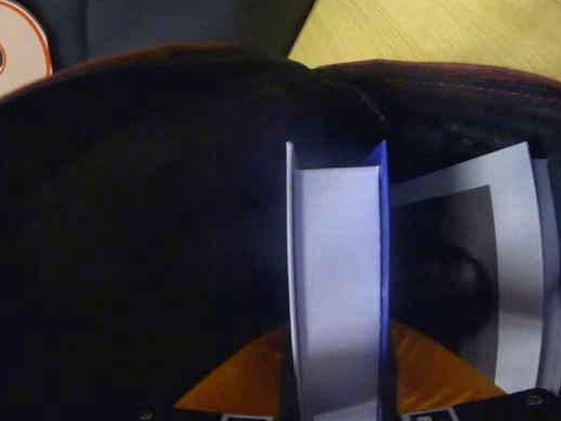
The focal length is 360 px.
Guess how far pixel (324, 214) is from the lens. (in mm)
It's about 129 millimetres away.
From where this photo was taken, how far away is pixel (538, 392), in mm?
About 64 millimetres.
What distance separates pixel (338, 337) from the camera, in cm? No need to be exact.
Roughly 12 centimetres.
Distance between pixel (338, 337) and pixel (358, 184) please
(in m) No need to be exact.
Straight line: 0.07 metres.
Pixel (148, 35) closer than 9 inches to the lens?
no
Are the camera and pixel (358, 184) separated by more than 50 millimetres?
yes
